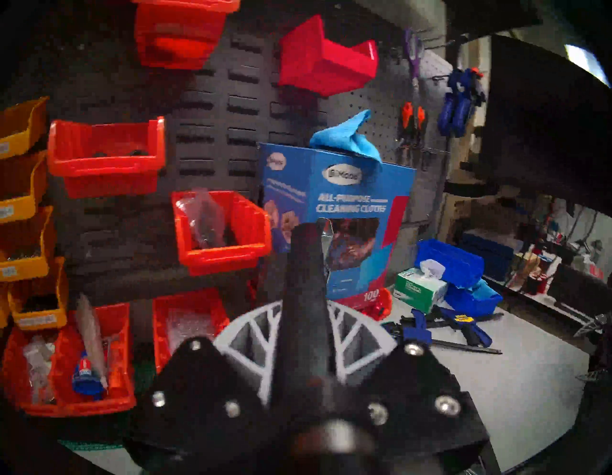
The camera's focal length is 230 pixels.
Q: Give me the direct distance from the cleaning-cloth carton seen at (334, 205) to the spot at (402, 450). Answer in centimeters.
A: Around 24.2cm, point to point.
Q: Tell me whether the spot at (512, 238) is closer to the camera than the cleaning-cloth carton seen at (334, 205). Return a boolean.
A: false
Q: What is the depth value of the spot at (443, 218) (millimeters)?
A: 1035mm, roughly.
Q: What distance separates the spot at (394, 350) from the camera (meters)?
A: Close to 0.078m.
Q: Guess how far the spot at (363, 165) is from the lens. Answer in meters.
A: Its depth is about 0.269m.
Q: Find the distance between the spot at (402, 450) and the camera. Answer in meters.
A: Looks like 0.042m.
